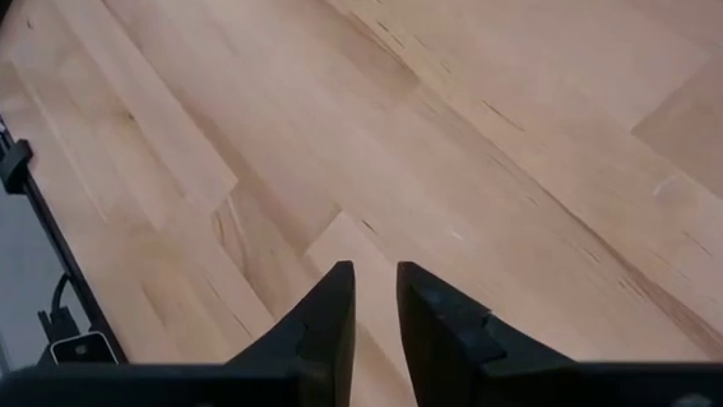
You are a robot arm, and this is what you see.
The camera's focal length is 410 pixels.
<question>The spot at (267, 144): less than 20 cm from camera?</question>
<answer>No</answer>
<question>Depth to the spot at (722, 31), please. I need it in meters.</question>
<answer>0.202 m</answer>
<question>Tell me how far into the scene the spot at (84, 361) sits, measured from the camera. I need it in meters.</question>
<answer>0.328 m</answer>
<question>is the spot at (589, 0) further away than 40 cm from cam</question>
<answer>No</answer>
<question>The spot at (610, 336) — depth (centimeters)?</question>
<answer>21.4 cm</answer>
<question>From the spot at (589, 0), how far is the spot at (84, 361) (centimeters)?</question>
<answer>43.3 cm</answer>
